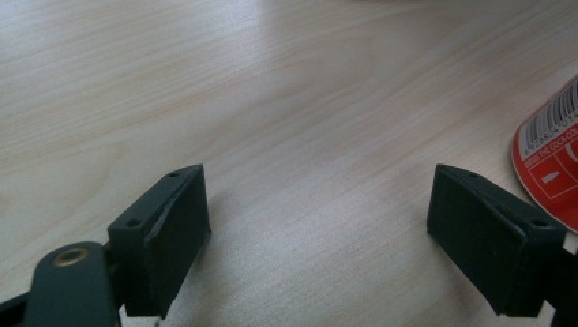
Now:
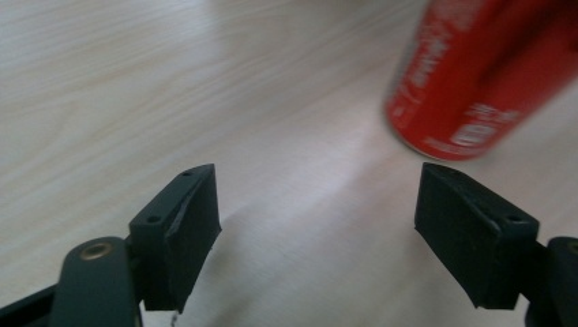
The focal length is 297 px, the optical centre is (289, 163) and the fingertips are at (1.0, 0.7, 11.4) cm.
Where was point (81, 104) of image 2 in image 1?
[130, 145]
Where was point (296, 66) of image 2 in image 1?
[388, 101]
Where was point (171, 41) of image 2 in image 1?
[235, 66]
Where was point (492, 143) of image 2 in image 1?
out of view
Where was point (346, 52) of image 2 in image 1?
[449, 84]
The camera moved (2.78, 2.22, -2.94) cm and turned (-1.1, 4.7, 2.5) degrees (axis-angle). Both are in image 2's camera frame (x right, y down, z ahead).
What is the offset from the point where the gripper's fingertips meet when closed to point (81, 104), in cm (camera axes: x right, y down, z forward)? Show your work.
Match in image 1: (130, 145)
Lens distortion: small
With the camera's turn undone = (130, 145) rotated by (1.1, -4.7, -2.5) degrees = (96, 146)
Shift in y = 146 − 104 = 42 px
Pixels from centre = 146 − 163 = -17 px
Depth = (focal length × move down − pixels from centre × move ahead) / shift = (297 × 2.22 − (-17) × (-2.94)) / 42 = (659.34 − 49.98) / 42 = 609.36 / 42 = 14.5 cm
Right of the camera = (x − centre x) × depth / focal length = (81 − 289) × 14.5 / 297 = -10.2 cm
Down from the camera = (y − centre y) × depth / focal length = (104 − 163) × 14.5 / 297 = -2.9 cm
Offset = (right, down, depth) − fingertips = (-10.2, -2.9, 14.5) − (1.0, 0.7, 11.4) = (-11.2, -3.6, 3.1) cm
Between the fingers? no
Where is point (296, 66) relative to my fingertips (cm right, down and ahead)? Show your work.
Match in image 1: (388, 101)
Lens distortion: small
With the camera's turn undone = (388, 101) rotated by (1.1, -4.7, -2.5) degrees = (359, 93)
Shift in x = 359 − 296 = 63 px
Pixels from centre = 359 − 289 = 70 px
Depth = (focal length × move right − pixels from centre × move ahead) / shift = (297 × 2.78 − 70 × (-2.94)) / 63 = (825.66 − (-205.8)) / 63 = 1031.46 / 63 = 16.4 cm
Right of the camera = (x − centre x) × depth / focal length = (296 − 289) × 16.4 / 297 = 0.4 cm
Down from the camera = (y − centre y) × depth / focal length = (66 − 163) × 16.4 / 297 = -5.4 cm
Offset = (right, down, depth) − fingertips = (0.4, -5.4, 16.4) − (1.0, 0.7, 11.4) = (-0.6, -6.1, 5.0) cm
Between the fingers? no
